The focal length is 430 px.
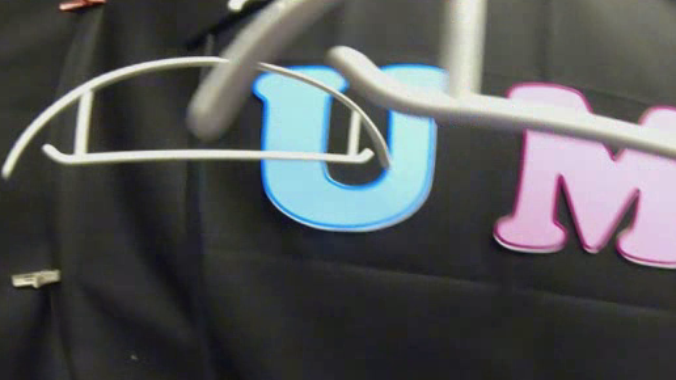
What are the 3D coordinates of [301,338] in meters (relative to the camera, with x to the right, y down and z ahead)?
(-0.070, 0.293, 0.695)

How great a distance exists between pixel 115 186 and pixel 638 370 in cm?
107.5

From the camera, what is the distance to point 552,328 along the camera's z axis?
0.58 m

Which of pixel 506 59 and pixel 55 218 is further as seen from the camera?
pixel 55 218

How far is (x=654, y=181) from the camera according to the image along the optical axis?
50.4 cm

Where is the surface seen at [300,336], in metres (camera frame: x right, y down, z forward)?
(-0.072, 0.288, 0.696)

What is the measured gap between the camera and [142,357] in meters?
0.78

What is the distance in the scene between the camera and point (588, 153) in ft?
1.76

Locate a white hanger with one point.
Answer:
[565,37]

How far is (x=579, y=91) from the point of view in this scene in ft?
1.79

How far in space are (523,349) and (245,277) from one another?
506mm

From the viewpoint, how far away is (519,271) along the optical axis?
1.939ft

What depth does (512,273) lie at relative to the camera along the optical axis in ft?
1.95

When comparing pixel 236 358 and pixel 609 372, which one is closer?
pixel 609 372

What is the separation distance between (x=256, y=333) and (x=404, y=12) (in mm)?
681

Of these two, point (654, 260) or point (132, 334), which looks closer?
point (654, 260)

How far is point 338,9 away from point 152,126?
1.359ft

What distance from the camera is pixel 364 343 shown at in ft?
2.18
